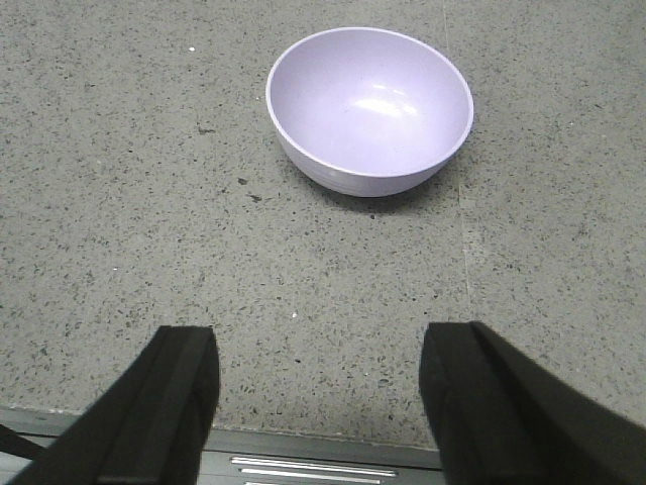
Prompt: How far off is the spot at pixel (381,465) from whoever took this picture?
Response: 0.280 meters

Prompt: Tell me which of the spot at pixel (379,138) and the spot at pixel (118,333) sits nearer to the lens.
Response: the spot at pixel (118,333)

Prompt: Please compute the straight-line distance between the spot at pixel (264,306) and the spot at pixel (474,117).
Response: 0.231 meters

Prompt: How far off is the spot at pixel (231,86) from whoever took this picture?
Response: 0.403 meters

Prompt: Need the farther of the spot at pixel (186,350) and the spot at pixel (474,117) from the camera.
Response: the spot at pixel (474,117)

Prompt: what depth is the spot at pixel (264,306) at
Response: 0.303 meters

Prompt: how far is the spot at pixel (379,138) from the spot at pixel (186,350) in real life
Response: 0.289 meters

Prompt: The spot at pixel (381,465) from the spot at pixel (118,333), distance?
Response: 0.166 meters

